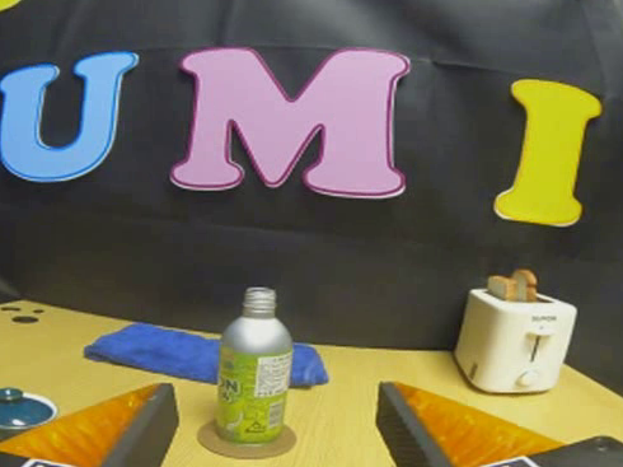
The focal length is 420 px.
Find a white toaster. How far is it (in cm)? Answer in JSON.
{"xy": [514, 332], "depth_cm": 47.9}
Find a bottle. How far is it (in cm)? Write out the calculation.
Pixel: (254, 349)
Edge pixels: (220, 364), (290, 367)
Apparent size = √((290 − 220)² + (367 − 364)²) = 70 px
Actual size ≈ 6.0 cm
Distance = focal length × actual size ÷ apparent size = 420 × 6.0 ÷ 70 = 36.0 cm
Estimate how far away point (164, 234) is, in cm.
74.7
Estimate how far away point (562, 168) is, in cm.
57.9
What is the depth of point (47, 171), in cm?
75.0
